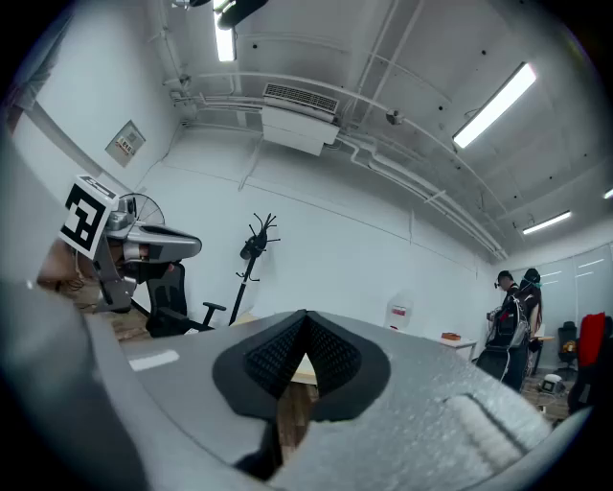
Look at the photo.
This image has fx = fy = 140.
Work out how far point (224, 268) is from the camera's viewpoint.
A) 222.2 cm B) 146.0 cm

B)

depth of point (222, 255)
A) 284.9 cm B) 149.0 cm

B)

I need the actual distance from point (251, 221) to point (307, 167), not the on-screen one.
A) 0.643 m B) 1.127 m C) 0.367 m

B)

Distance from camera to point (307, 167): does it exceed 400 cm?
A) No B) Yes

A)

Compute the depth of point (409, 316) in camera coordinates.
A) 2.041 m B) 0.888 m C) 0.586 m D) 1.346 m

D)

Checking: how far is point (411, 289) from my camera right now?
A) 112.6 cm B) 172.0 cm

B)

